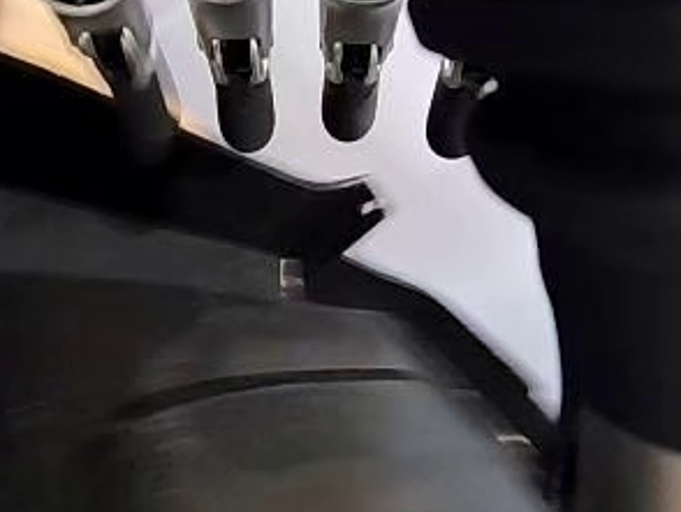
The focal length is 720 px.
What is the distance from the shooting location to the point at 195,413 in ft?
0.485

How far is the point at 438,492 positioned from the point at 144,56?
0.117m

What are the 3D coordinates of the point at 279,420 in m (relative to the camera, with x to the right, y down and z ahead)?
(-0.014, 0.038, 0.162)

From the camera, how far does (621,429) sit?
0.234 feet

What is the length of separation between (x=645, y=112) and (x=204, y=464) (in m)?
0.110

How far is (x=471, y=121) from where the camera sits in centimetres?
7.4

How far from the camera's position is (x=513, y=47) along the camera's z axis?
0.061 metres

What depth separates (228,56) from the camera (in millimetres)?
152

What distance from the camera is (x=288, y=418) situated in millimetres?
164

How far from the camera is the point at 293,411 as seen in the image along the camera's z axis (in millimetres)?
167

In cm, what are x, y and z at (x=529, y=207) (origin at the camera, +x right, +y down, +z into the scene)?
(1.7, -0.4, 6.7)

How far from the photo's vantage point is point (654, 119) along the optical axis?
0.056 m

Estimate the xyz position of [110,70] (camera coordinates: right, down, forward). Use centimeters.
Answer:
(-4.5, -3.6, 14.0)

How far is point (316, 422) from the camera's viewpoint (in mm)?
167

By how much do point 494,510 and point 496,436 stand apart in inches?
1.37
